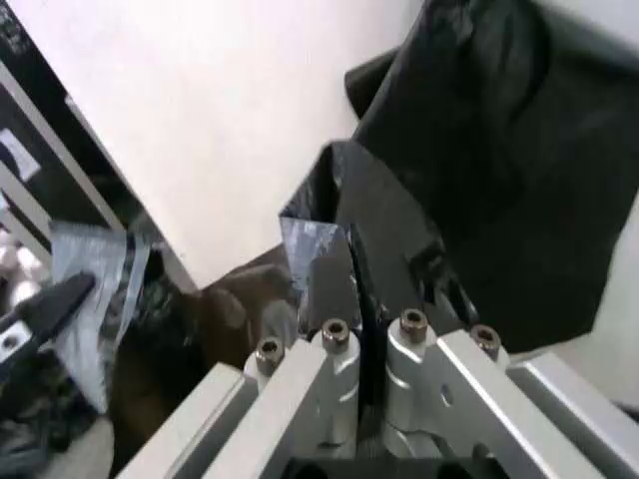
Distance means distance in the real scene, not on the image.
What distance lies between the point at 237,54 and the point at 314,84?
0.108m

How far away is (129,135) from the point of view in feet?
2.102

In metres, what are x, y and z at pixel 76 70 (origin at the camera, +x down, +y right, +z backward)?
(-0.237, -0.443, -0.593)

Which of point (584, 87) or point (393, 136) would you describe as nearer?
point (584, 87)

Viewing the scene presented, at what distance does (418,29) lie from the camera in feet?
0.863

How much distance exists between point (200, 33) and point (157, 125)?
212 mm

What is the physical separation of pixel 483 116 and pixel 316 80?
7.27 inches

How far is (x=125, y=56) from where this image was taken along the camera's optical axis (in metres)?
0.513

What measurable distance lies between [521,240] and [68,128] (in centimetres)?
133.4

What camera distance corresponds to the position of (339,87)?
1.203 ft

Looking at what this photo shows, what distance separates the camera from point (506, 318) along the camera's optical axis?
1.265ft

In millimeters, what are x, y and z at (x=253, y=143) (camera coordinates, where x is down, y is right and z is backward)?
(-110, -95, -483)

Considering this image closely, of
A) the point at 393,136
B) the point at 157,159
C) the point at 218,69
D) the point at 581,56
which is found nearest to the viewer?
the point at 581,56

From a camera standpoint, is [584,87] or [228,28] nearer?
[584,87]

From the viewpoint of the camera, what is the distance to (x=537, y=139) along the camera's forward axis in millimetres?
267

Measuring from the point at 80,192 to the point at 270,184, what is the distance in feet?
2.977

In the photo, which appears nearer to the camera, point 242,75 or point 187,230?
point 242,75

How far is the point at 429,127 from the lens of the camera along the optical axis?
11.88 inches

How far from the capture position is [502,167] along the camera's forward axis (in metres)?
0.290

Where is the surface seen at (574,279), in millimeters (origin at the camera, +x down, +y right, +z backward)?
(29, 264, -331)

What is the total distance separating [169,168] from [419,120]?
510mm

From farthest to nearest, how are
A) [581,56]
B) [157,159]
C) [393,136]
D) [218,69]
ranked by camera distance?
[157,159] > [218,69] > [393,136] > [581,56]

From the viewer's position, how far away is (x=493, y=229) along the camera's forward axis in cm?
33.1
